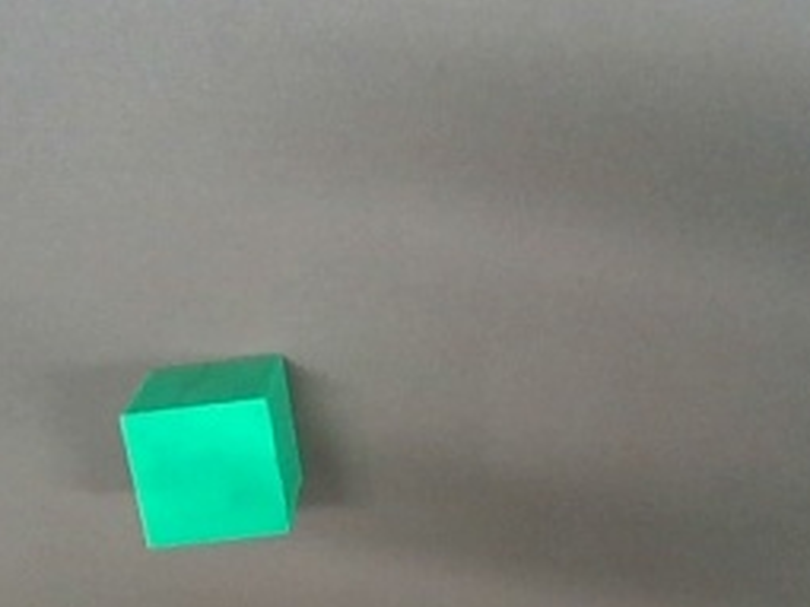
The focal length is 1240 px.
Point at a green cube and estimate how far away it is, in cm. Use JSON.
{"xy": [214, 452], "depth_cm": 27.8}
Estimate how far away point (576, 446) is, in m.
0.316
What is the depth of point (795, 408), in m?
0.311
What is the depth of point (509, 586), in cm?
33.0
